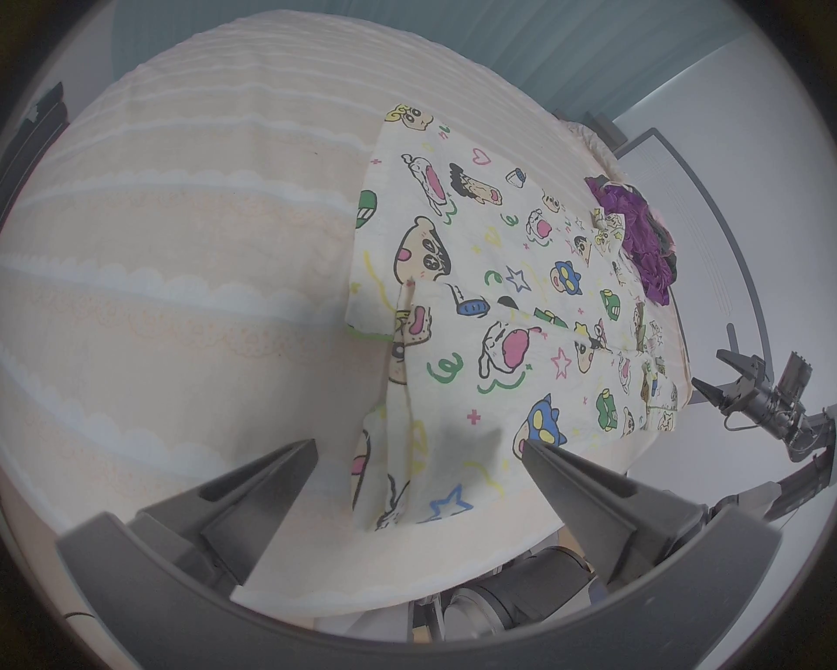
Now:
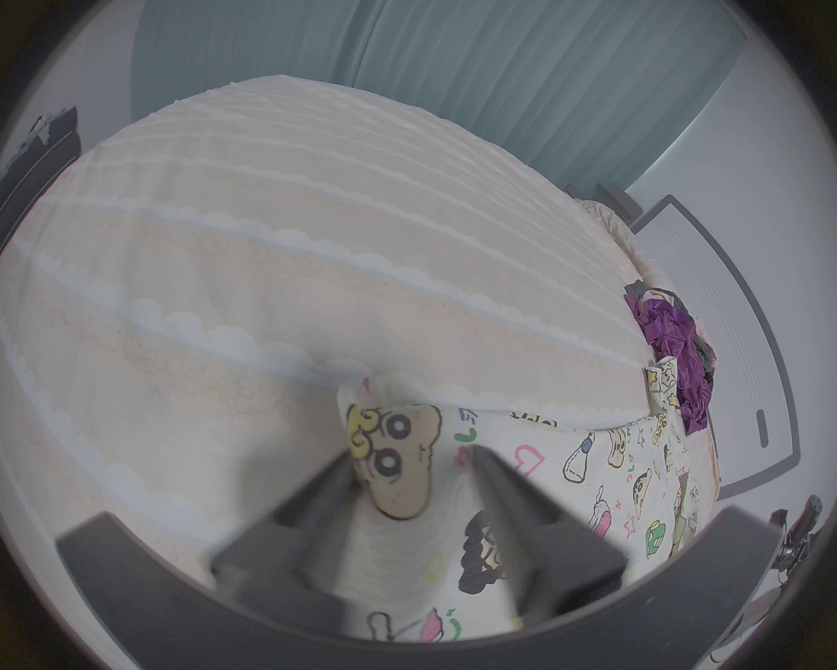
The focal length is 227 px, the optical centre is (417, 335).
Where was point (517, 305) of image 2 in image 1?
[478, 129]
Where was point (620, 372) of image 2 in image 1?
[563, 194]
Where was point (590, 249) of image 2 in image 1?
[557, 144]
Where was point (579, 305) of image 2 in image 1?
[529, 152]
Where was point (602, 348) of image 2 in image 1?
[547, 175]
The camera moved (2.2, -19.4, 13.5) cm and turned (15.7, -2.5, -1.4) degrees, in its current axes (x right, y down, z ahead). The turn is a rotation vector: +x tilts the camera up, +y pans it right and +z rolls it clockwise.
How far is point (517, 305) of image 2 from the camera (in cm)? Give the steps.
In image 1: (478, 129)
Lens distortion: too large to triangulate
Depth ≈ 18.8 cm
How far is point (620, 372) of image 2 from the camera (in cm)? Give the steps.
In image 1: (563, 194)
Lens distortion: too large to triangulate
Depth ≈ 22.3 cm
